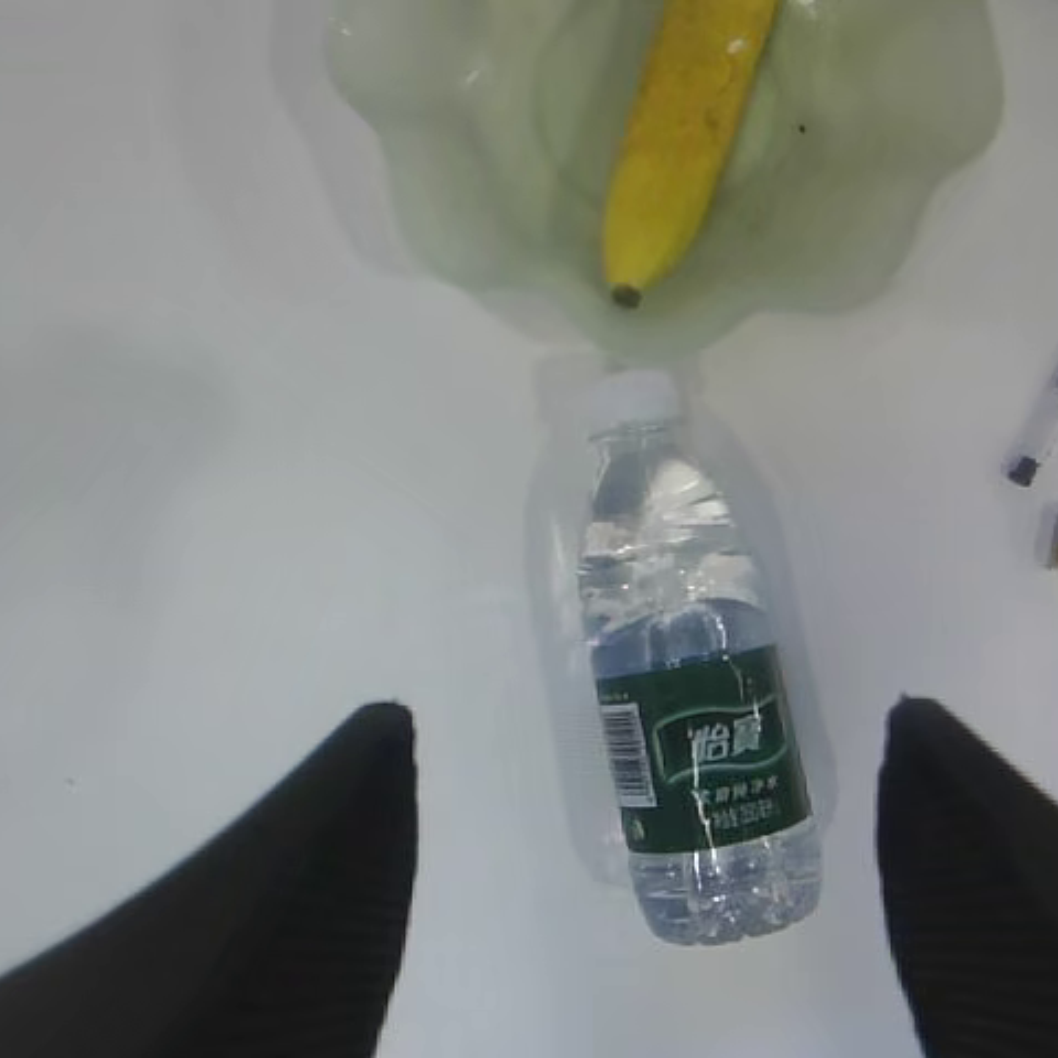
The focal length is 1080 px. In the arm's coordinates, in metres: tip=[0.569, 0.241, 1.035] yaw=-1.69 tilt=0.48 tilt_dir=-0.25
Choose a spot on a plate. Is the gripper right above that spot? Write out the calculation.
Plate: at (492, 100)
Spot straight below the gripper: (591, 667)
Offset right in the picture ≈ -0.037 m
Offset up in the picture ≈ 0.201 m
Picture right, in the arm's axes = (cos(yaw), sin(yaw)) = (cos(-1.69), sin(-1.69)) = (-0.119, -0.993)
Picture up, in the arm's axes = (-sin(yaw), cos(yaw)) = (0.993, -0.119)
Move = offset right × picture right + offset up × picture up = -0.037 × (-0.119, -0.993) + 0.201 × (0.993, -0.119) = (0.204, 0.013) m
Target = tip + move = (0.569, 0.241) + (0.204, 0.013) = (0.773, 0.254) m
Length of the move = √(0.204² + 0.013²) = 0.204 m
Lined up (within 0.02 m)? 0.204 ≥ 0.02, so no
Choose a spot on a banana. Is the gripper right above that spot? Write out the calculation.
Banana: at (695, 89)
Spot straight below the gripper: (591, 667)
Offset right in the picture ≈ 0.033 m
Offset up in the picture ≈ 0.193 m
Picture right, in the arm's axes = (cos(yaw), sin(yaw)) = (cos(-1.69), sin(-1.69)) = (-0.119, -0.993)
Picture up, in the arm's axes = (-sin(yaw), cos(yaw)) = (0.993, -0.119)
Move = offset right × picture right + offset up × picture up = 0.033 × (-0.119, -0.993) + 0.193 × (0.993, -0.119) = (0.188, -0.056) m
Target = tip + move = (0.569, 0.241) + (0.188, -0.056) = (0.757, 0.185) m
Length of the move = √(0.188² + (-0.056)²) = 0.196 m
Lined up (within 0.02 m)? 0.196 ≥ 0.02, so no
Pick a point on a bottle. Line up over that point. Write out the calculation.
Bottle: at (695, 706)
Spot straight below the gripper: (591, 667)
Offset right in the picture ≈ 0.030 m
Offset up in the picture ≈ -0.010 m
Picture right, in the arm's axes = (cos(yaw), sin(yaw)) = (cos(-1.69), sin(-1.69)) = (-0.119, -0.993)
Picture up, in the arm's axes = (-sin(yaw), cos(yaw)) = (0.993, -0.119)
Move = offset right × picture right + offset up × picture up = 0.030 × (-0.119, -0.993) + (-0.010) × (0.993, -0.119) = (-0.013, -0.029) m
Target = tip + move = (0.569, 0.241) + (-0.013, -0.029) = (0.556, 0.212) m
Length of the move = √((-0.013)² + (-0.029)²) = 0.032 m
Lined up to begin with (within 0.02 m)? 0.032 ≥ 0.02, so no
